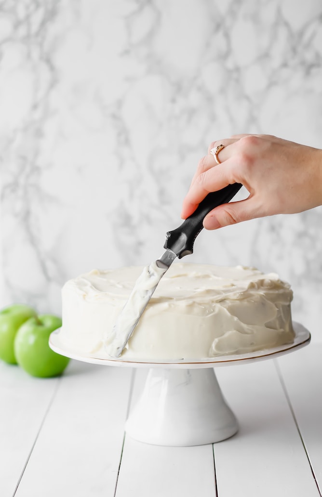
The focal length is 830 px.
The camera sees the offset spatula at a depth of 80.3 cm.
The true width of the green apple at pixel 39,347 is 7.0 cm.
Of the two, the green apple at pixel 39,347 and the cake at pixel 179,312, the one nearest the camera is the cake.
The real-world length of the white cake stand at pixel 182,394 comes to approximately 27.1 cm.
